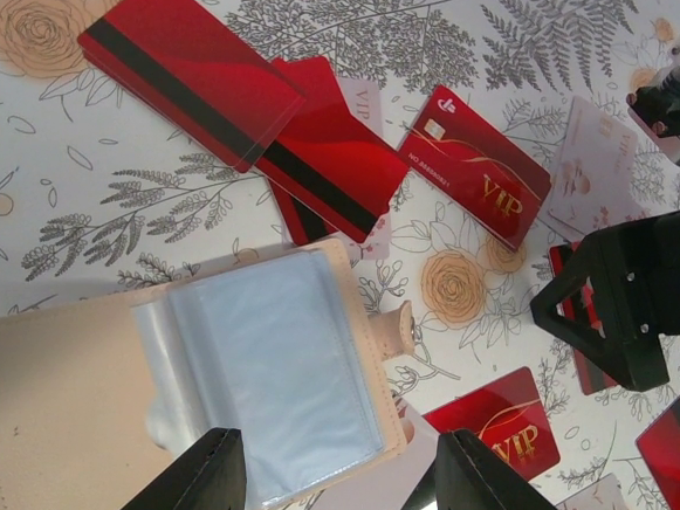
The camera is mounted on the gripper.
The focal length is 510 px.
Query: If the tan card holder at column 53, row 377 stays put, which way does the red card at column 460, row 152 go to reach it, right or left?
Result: Left
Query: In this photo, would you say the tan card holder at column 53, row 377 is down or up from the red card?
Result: Down
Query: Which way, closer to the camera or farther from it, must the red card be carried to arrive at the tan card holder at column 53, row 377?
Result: Closer
